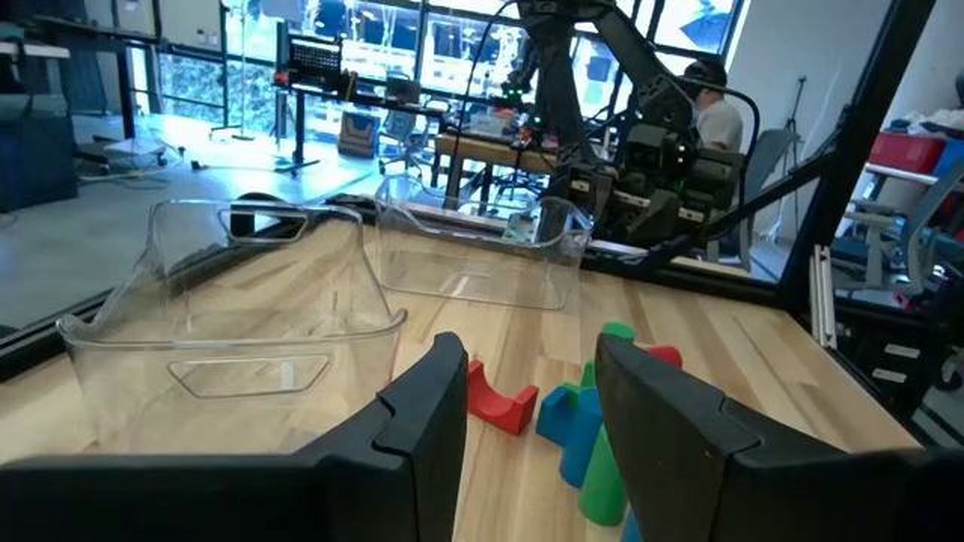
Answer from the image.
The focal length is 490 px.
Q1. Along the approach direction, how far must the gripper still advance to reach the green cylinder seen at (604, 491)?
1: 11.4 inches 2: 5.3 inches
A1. 2

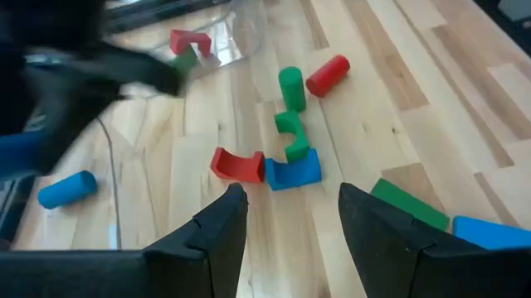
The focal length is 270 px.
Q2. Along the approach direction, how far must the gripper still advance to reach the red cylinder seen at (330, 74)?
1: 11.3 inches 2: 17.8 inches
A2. 1

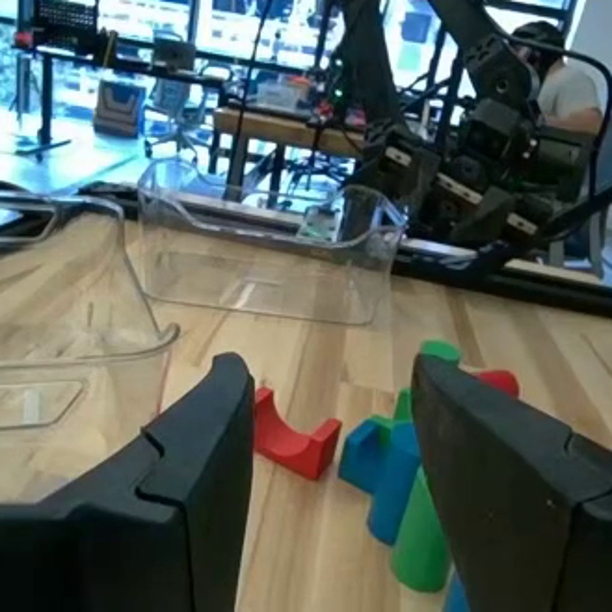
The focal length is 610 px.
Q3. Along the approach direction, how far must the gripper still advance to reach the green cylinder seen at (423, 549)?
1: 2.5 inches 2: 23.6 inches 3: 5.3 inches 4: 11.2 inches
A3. 3

